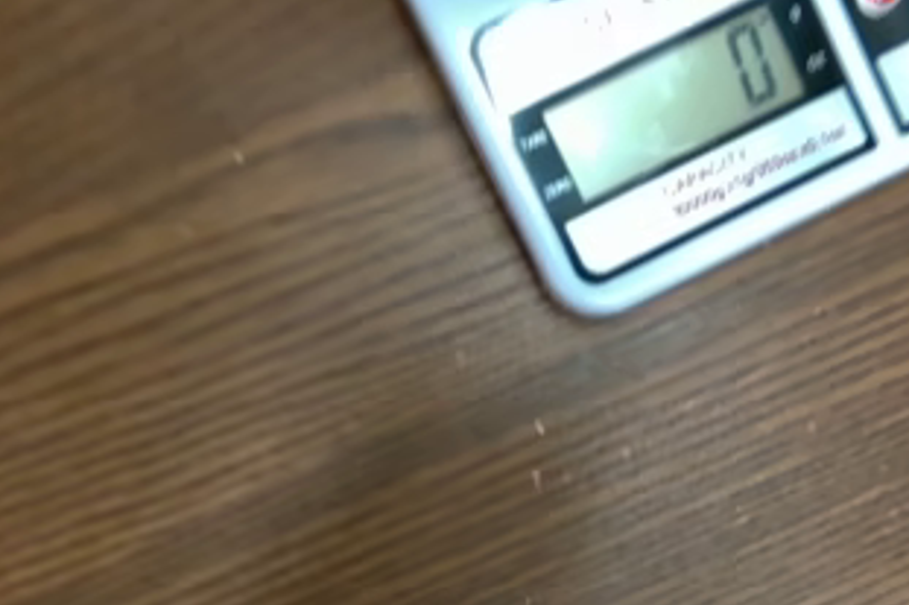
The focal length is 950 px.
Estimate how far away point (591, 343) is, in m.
0.208
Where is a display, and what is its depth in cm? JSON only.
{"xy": [720, 77], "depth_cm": 19.2}
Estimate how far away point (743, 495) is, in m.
0.208
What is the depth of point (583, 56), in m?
0.189
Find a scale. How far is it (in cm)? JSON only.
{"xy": [735, 16], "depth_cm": 19.1}
